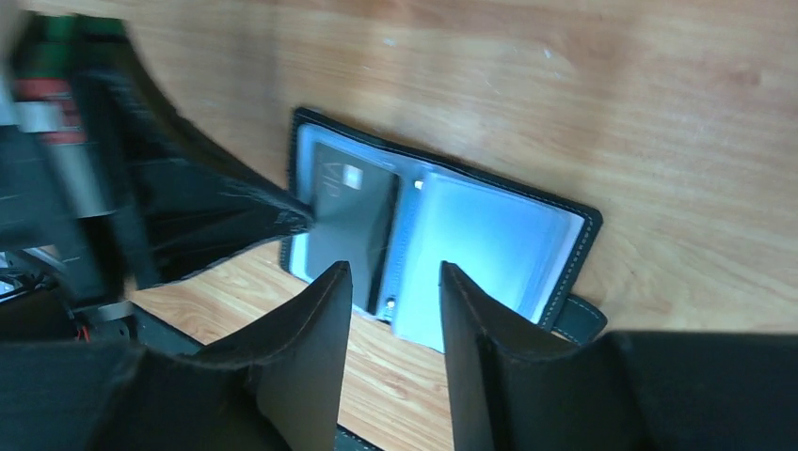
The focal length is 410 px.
Compared with the black credit card, the jaws are further to the right in the image.
Direction to move the gripper sideways, away from the card holder at (467, 218): left.
